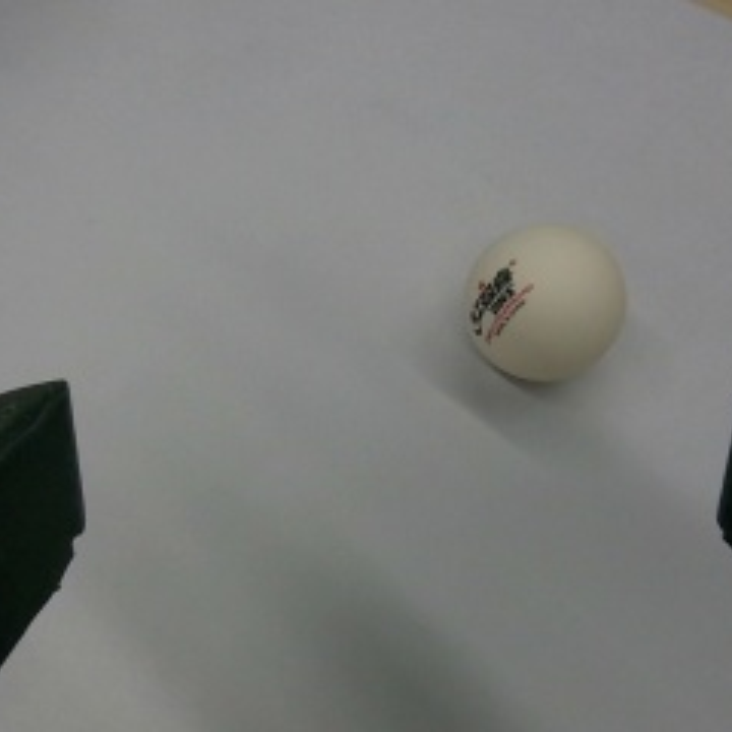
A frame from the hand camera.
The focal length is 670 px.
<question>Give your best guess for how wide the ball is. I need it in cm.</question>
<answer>To fit around the ball, the fingers should spread 3.7 centimetres.</answer>
